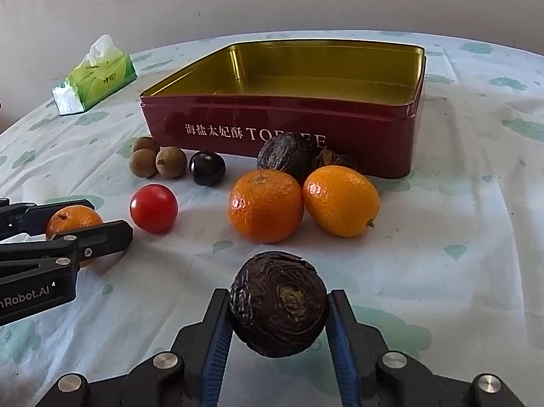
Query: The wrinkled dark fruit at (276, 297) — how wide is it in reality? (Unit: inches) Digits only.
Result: 1.4
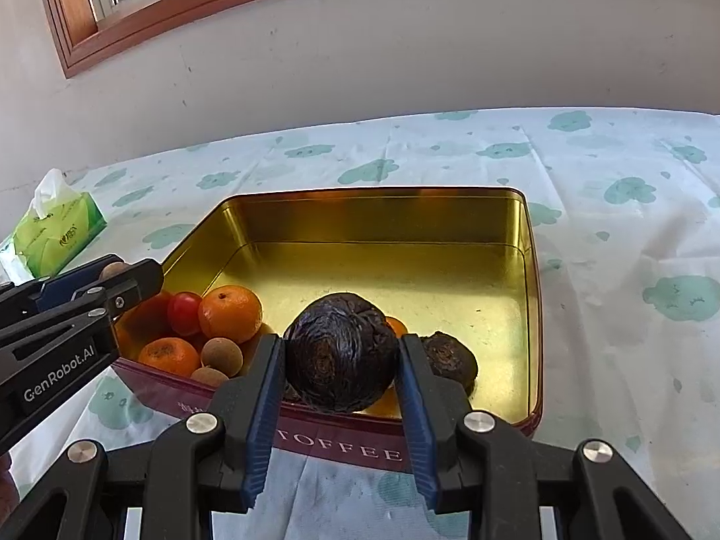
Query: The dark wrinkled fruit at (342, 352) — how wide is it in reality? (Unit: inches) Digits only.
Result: 1.3
